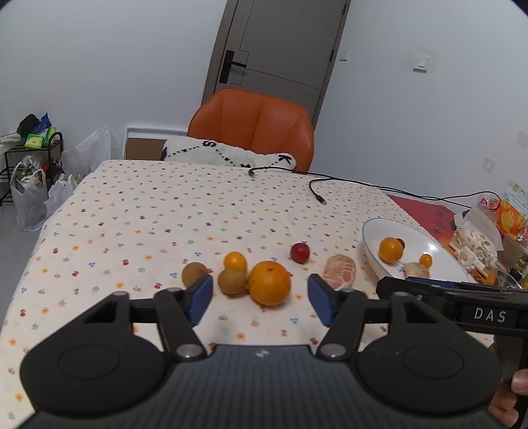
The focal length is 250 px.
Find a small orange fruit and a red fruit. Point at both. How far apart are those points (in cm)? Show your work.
Small orange fruit: pixel (235, 261), depth ≈ 24.6 cm
Red fruit: pixel (299, 252), depth ≈ 29.2 cm
Offset in the image plane ≈ 7.2 cm
Depth offset = 29.2 − 24.6 = 4.6 cm
Distance = √(offset in the image plane² + depth offset²) = √(7.2² + 4.6²) = 8.5 cm
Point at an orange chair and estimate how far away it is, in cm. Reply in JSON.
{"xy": [252, 126], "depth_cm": 92.8}
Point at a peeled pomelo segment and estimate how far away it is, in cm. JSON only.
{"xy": [340, 275], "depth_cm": 26.7}
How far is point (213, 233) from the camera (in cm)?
30.8
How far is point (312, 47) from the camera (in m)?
1.459
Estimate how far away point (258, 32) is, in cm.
131.1
